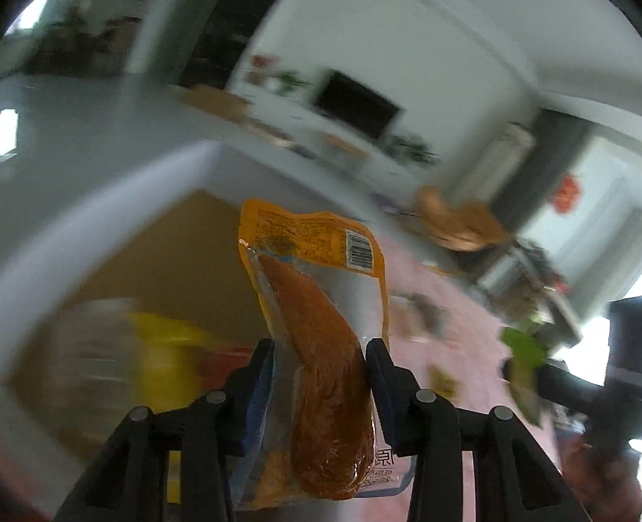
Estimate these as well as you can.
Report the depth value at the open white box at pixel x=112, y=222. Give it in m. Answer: 0.26 m.
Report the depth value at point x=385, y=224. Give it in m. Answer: 2.40 m.
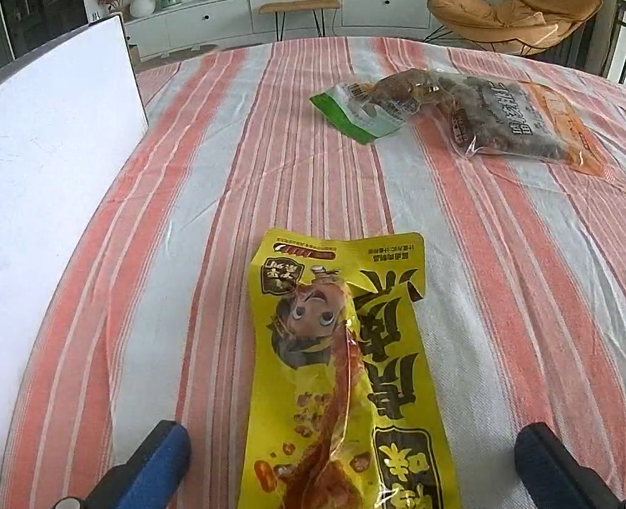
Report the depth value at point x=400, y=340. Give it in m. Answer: 0.14 m.
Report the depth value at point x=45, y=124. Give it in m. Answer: 0.17 m.
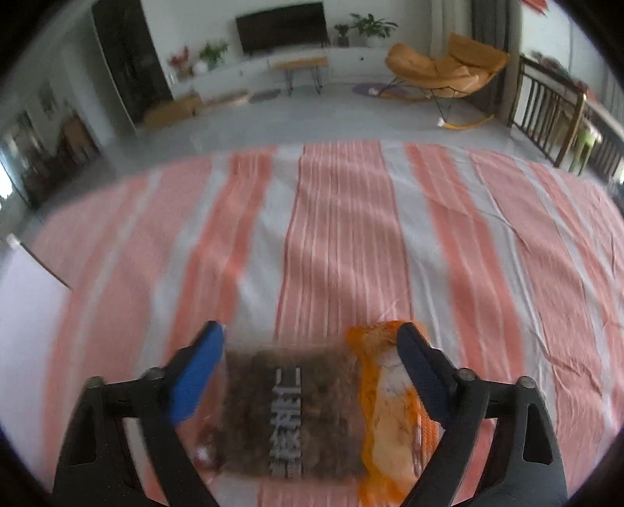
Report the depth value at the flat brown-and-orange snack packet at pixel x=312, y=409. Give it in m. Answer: 0.11 m.
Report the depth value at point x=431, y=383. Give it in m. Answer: 0.07 m.
